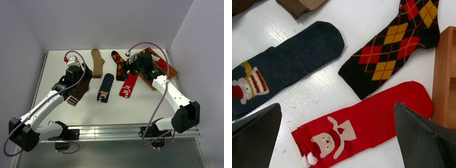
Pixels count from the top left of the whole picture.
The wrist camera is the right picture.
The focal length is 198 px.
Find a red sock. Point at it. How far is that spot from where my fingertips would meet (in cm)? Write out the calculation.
Where the fingertips would meet: pixel (336, 108), depth ≈ 14.9 cm
Red sock: pixel (364, 125), depth ≈ 34.8 cm
Forward = object depth - fingertip depth = 34.8 - 14.9 = 19.9 cm
Right of the fingertips ≈ 4.3 cm
Down from the fingertips ≈ 5.4 cm
Distance = √(forward² + right² + down²) = √(19.9² + 4.3² + 5.4²) = 21.1 cm
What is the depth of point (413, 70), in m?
0.38
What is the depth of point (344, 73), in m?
0.37
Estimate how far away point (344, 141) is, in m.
0.34
